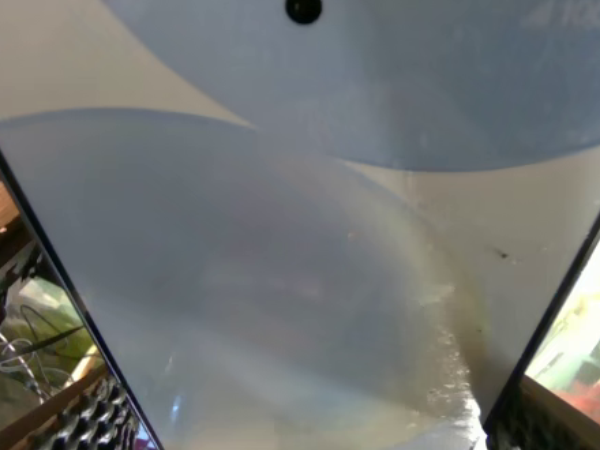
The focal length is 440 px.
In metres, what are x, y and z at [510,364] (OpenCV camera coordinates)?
(0.038, 0.025, 0.077)

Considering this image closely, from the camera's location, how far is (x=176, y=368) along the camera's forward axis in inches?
3.32

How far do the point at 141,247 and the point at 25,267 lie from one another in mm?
421

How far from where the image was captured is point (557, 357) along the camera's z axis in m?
1.217

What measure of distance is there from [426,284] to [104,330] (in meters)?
0.056

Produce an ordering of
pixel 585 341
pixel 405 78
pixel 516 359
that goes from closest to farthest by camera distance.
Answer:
pixel 405 78 < pixel 516 359 < pixel 585 341

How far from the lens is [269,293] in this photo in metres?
0.073

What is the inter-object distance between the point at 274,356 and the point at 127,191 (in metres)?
0.039

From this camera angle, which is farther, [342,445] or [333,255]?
[342,445]

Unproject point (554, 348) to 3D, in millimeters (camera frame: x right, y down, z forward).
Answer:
(711, 345, 1199)

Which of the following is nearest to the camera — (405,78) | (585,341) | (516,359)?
(405,78)

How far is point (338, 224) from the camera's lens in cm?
6.4

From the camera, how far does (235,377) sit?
0.085 m

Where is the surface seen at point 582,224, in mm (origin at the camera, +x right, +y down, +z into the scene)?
(40, 0, 60)

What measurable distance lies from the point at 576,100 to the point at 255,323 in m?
0.057

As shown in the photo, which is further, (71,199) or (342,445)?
(342,445)

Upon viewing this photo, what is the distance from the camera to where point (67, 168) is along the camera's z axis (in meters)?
0.062

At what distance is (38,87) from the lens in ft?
0.184

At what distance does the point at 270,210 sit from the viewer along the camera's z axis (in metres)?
0.063

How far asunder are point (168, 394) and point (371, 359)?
0.136ft

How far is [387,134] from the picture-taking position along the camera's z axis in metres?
0.056

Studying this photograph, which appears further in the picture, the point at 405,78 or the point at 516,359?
the point at 516,359

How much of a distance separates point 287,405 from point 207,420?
0.018 meters
